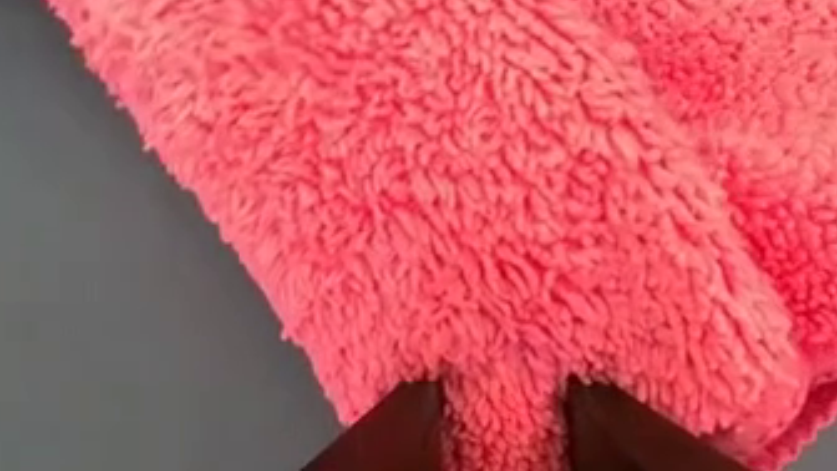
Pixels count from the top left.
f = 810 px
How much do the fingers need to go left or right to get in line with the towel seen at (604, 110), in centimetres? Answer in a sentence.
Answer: The TCP must translate sideways to align with the towel seen at (604, 110), by 1.3 centimetres to the right.
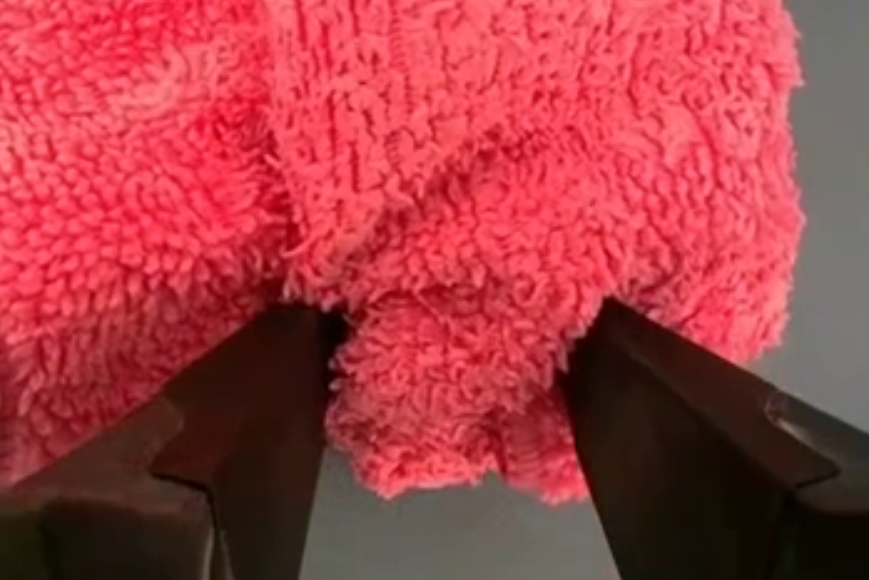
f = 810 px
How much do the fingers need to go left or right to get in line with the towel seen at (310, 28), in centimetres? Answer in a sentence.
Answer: The TCP must translate sideways to align with the towel seen at (310, 28), by 1.6 centimetres to the left.
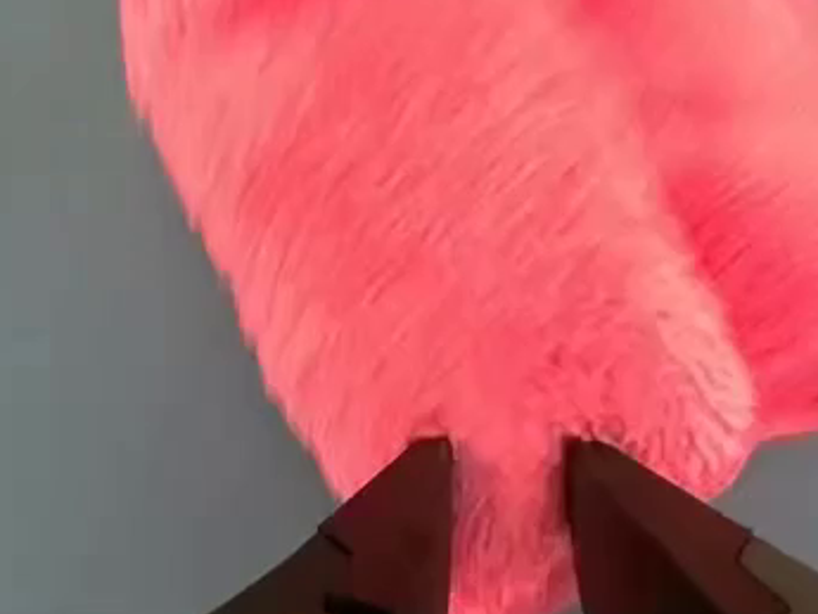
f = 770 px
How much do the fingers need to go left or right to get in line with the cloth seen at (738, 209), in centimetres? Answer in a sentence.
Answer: The TCP must translate sideways to align with the cloth seen at (738, 209), by 3.8 centimetres to the right.
